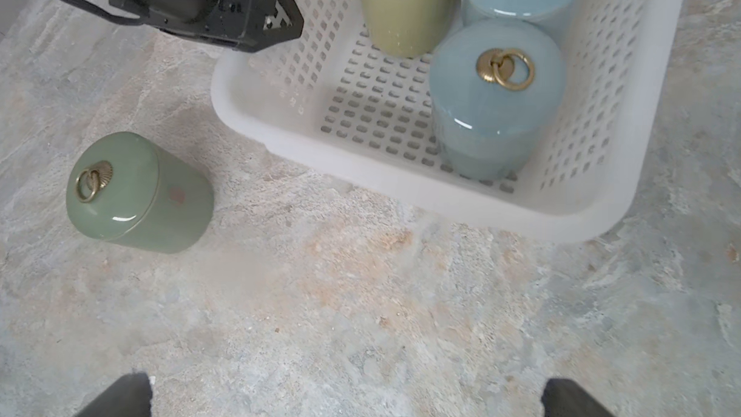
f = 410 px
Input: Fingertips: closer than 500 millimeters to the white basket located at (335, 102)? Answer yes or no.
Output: Yes.
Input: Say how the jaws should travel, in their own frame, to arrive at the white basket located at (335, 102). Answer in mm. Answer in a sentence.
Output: Move 12 millimeters left, 38 millimeters down and 294 millimeters forward.
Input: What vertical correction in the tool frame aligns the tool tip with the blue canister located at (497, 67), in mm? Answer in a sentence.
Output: Shift 24 millimeters up.
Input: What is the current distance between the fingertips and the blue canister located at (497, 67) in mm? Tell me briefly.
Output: 200 millimeters in a straight line.
